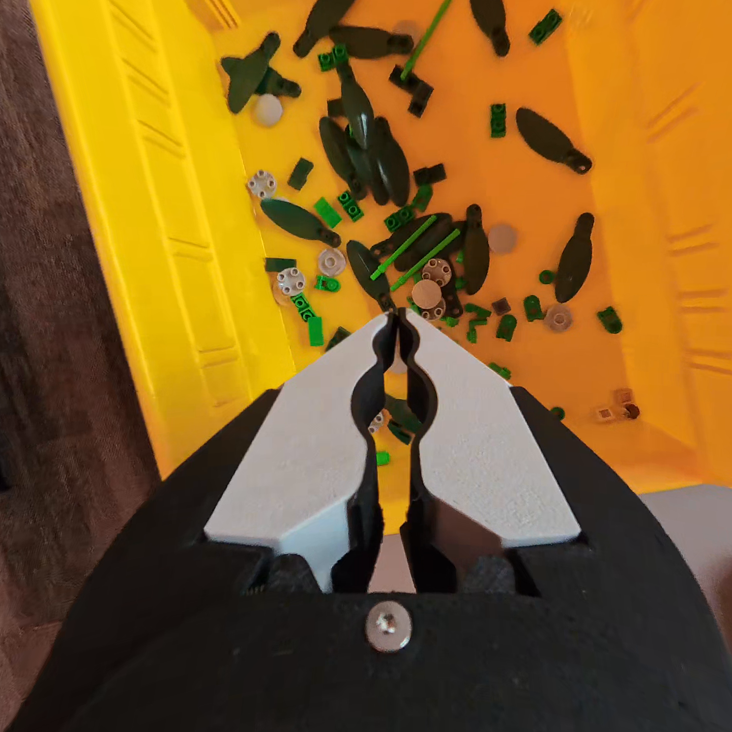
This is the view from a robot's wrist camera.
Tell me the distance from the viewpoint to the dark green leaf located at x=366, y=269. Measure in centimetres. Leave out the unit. 21.9
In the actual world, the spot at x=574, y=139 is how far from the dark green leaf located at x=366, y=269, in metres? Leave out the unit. 0.128
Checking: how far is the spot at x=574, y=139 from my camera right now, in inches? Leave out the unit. 7.6
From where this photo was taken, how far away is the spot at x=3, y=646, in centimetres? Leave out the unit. 128.5
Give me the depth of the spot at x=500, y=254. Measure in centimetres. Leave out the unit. 20.8
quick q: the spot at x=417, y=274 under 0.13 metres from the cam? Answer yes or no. No.
